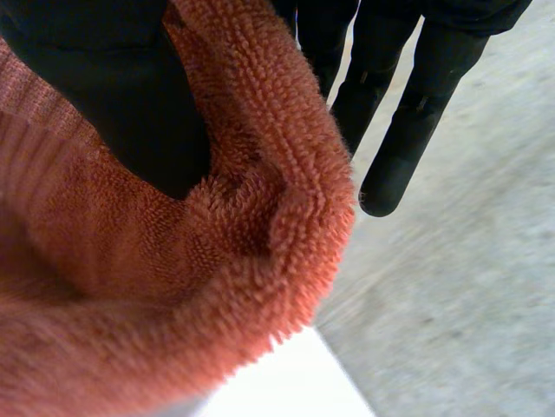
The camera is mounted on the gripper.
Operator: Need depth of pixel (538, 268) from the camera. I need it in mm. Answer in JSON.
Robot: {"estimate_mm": 468}
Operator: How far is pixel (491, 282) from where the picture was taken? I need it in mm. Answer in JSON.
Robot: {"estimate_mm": 487}
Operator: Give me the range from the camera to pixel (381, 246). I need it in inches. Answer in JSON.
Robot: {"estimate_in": 22.5}
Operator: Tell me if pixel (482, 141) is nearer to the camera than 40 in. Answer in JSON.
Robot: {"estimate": true}
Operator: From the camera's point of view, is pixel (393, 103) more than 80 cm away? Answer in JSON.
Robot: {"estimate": false}
